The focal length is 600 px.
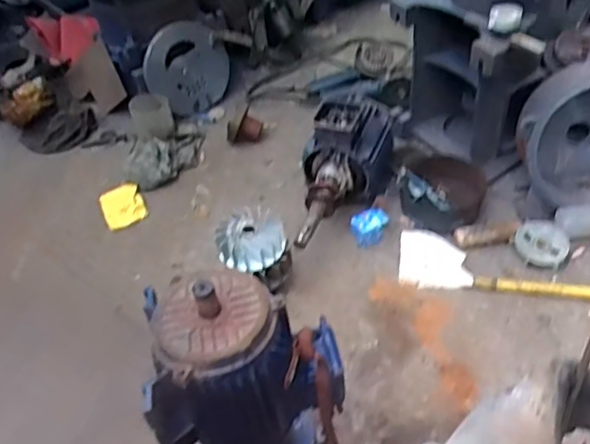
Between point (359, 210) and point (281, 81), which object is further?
point (281, 81)

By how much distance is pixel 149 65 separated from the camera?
1599mm

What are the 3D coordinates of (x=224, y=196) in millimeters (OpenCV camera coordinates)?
(-173, -63, 1461)

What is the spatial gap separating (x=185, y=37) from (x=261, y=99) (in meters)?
0.284

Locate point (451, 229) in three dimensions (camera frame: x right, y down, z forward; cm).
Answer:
(34.2, 1.7, 130.1)

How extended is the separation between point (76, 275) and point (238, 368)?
34.34 inches

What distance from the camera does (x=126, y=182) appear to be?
1.441 metres

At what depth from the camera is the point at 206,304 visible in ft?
2.348

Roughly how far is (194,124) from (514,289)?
93.8cm

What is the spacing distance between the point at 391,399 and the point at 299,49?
47.77 inches

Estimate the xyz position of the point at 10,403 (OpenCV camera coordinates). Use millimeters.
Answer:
(-660, 421, 1386)

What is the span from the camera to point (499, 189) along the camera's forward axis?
1.417m

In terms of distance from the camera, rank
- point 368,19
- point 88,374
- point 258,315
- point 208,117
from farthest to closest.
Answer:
point 368,19 > point 208,117 > point 88,374 > point 258,315

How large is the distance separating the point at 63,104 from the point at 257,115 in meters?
0.552

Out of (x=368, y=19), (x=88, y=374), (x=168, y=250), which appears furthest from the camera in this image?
(x=368, y=19)

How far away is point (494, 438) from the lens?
415mm

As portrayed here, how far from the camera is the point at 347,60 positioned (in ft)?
6.082

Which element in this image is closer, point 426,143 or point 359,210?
point 359,210

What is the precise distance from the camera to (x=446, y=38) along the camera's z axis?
141.3cm

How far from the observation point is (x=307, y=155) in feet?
4.408

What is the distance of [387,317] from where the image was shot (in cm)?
118.1

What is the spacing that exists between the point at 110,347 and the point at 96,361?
0.199 feet

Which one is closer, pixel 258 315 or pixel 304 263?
pixel 258 315
